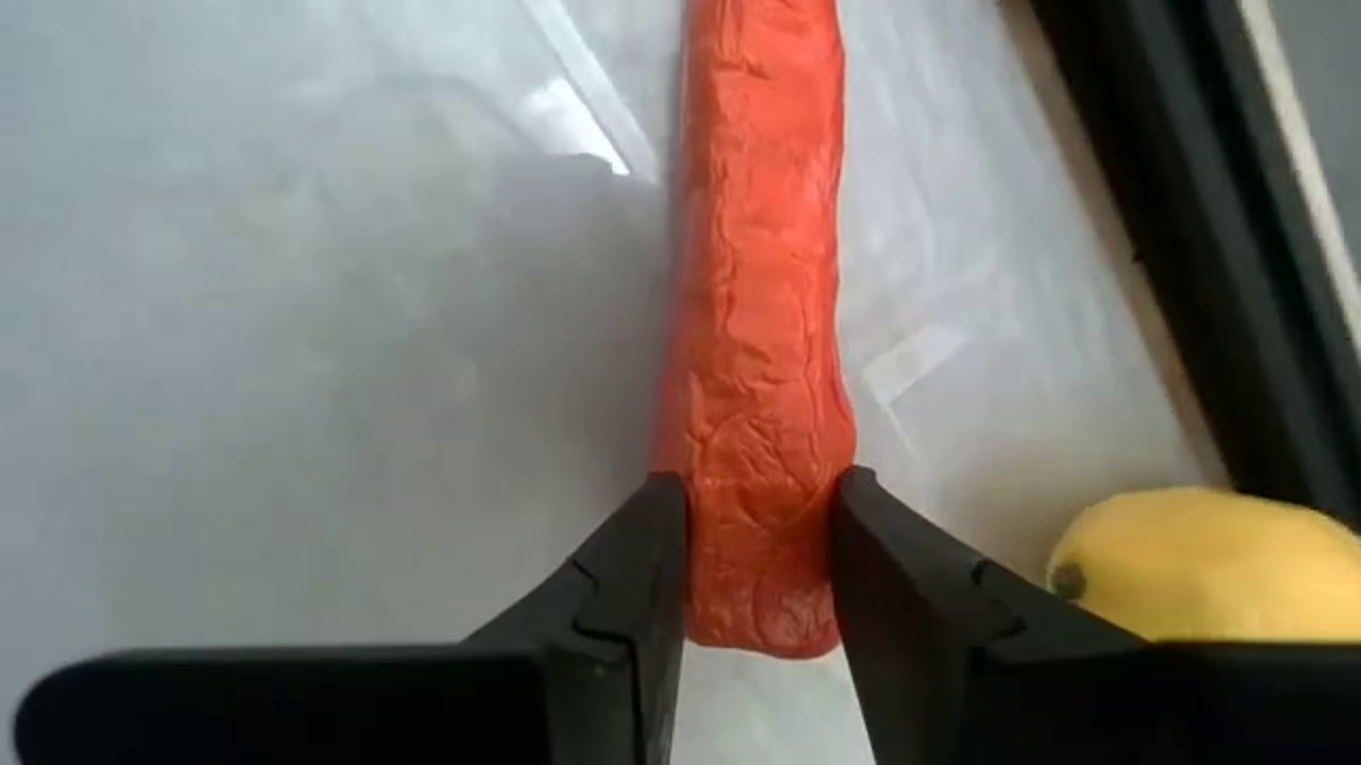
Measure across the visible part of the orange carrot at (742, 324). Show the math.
True size: about 2.3 cm
Endpoints: (677, 319), (834, 331)
Apparent size = sqrt((834 - 677)^2 + (331 - 319)^2) = 157 px
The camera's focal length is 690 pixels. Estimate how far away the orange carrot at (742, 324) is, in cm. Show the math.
Depth = focal length * true size / apparent size = 690 * 2.3 / 157 = 10.1 cm
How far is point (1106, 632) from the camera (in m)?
0.060
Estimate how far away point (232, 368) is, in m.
0.112
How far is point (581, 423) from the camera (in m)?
0.123
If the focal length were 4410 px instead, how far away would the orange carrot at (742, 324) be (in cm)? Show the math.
Depth = focal length * true size / apparent size = 4410 * 2.3 / 157 = 64.6 cm
